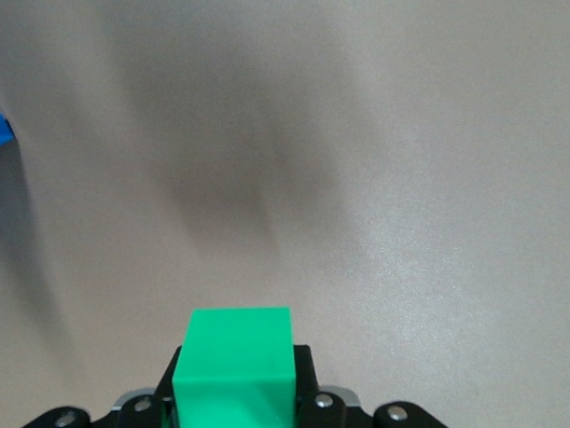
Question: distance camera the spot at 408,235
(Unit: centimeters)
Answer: 24.2 cm

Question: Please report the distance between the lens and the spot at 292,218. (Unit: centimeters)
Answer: 24.7 cm

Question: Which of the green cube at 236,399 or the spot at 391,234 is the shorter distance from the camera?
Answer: the green cube at 236,399

